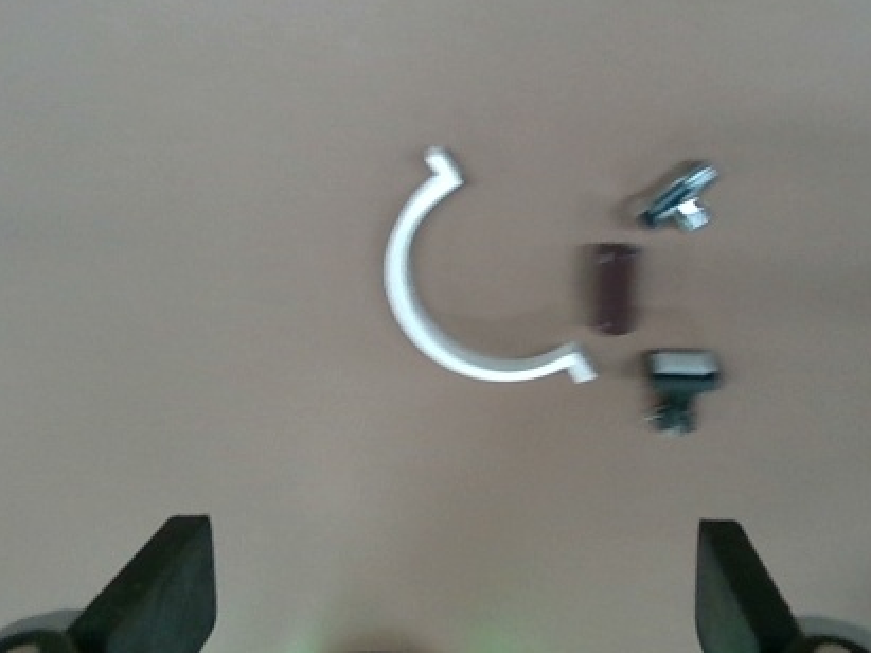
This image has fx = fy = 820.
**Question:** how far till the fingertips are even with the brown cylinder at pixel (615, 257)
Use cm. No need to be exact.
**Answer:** approx. 41 centimeters

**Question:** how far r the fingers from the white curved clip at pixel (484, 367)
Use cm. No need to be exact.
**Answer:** approx. 44 centimeters

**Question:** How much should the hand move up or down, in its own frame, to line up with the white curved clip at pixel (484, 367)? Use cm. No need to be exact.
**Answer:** down: 6 centimeters

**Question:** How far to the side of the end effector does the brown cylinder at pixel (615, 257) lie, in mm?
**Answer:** right: 85 millimeters

